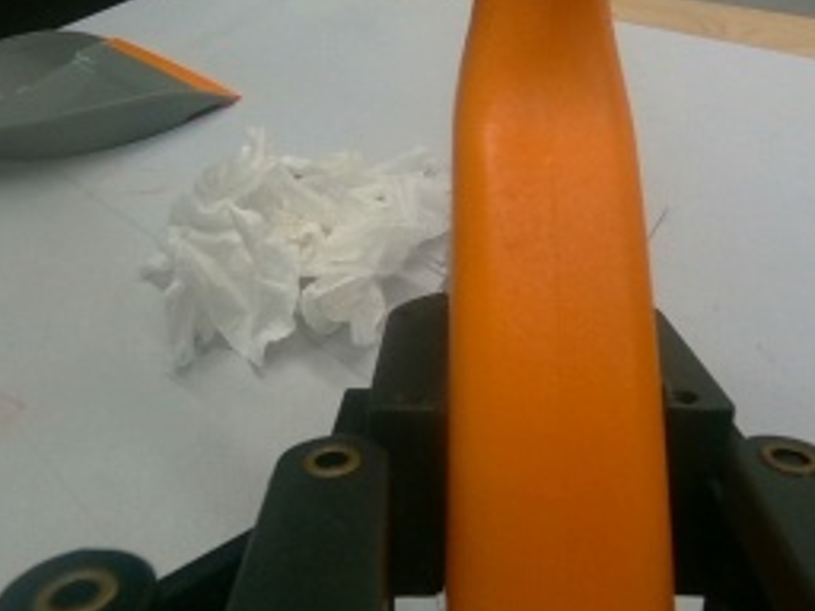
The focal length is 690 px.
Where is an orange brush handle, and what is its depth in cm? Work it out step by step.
Position in the image: (558, 478)
Edge pixels: (453, 311), (651, 311)
Size in the image = 651 − 453 = 198 px
True size ≈ 2.1 cm
Distance = focal length × true size ÷ size in the image = 690 × 2.1 ÷ 198 = 7.3 cm
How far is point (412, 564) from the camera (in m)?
0.078
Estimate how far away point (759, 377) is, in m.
0.224
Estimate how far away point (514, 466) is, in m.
0.069
